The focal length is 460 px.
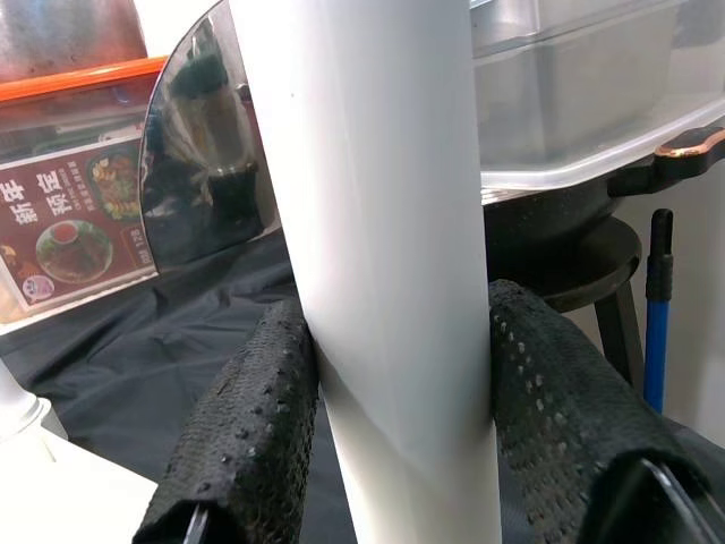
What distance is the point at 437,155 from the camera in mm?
67

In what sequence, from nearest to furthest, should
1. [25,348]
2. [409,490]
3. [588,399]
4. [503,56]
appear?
1. [588,399]
2. [409,490]
3. [503,56]
4. [25,348]

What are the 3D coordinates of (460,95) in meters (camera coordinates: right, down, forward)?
(0.014, -0.026, 0.068)

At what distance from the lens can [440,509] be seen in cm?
8.8

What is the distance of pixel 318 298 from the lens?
76 millimetres

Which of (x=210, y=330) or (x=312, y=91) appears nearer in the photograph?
(x=312, y=91)

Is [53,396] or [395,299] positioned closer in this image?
[395,299]

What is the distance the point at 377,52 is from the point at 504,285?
0.162 ft

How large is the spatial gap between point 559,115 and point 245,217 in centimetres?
48.2

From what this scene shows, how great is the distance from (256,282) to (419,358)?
0.428m

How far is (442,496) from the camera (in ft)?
0.285

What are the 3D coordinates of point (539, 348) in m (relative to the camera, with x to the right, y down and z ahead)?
(0.026, 0.012, 0.069)

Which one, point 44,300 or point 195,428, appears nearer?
point 195,428

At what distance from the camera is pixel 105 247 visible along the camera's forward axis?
0.628 m

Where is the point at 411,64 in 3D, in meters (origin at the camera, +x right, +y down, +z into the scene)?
(0.006, -0.028, 0.062)

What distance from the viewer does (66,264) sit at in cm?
61.0

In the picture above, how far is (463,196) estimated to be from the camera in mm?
71

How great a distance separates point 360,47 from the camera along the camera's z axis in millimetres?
61

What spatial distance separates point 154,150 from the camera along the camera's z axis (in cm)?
63.9

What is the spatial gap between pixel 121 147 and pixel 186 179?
9.0 cm

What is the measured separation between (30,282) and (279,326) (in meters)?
0.665

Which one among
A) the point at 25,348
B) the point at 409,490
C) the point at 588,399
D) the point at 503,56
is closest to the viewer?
the point at 588,399

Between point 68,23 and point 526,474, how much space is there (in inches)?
29.58
